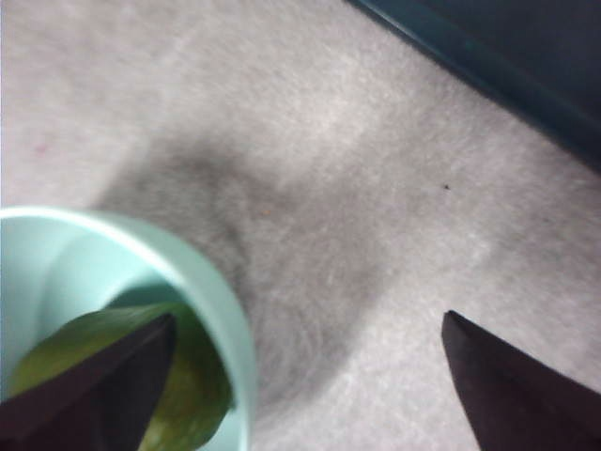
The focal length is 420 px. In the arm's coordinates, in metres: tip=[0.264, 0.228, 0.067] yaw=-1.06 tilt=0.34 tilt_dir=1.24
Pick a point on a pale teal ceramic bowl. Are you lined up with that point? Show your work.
Pale teal ceramic bowl: at (71, 263)
Spot straight below the gripper: (334, 288)
Offset right in the image ≈ -0.100 m
Offset up in the image ≈ 0.008 m
Image right, in the arm's axes = (cos(yaw), sin(yaw)) = (cos(-1.06), sin(-1.06)) = (0.489, -0.872)
Image up, in the arm's axes = (-sin(yaw), cos(yaw)) = (0.872, 0.489)
Move = offset right · image right + offset up · image up = -0.100 · (0.489, -0.872) + 0.008 · (0.872, 0.489) = (-0.042, 0.091) m
New position = tip + move = (0.264, 0.228) + (-0.042, 0.091) = (0.222, 0.319) m
Length of the move = √((-0.042)² + 0.091²) = 0.100 m
Lined up (within 0.02 m)? 0.100 ≥ 0.02, so no
